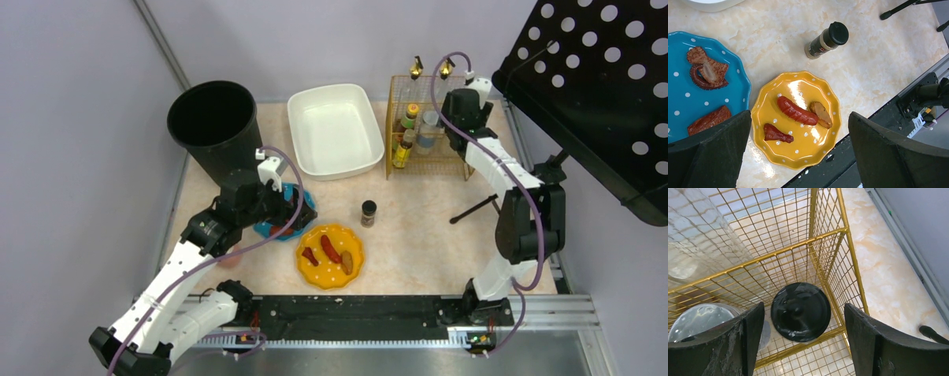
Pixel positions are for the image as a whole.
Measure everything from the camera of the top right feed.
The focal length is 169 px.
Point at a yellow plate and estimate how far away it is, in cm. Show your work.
Pixel: (797, 156)
Edge pixels: (792, 72), (801, 168)
Size in pixels = sqrt((801 - 792)**2 + (168 - 72)**2) = 96 px
Actual size ~ 19.3 cm
Distance from the camera = focal length * actual size / size in pixels = 169 * 19.3 / 96 = 34.0 cm
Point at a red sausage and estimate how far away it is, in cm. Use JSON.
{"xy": [795, 111], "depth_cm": 32.3}
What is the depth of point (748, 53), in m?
0.33
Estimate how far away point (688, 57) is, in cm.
27.4
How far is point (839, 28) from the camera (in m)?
0.29
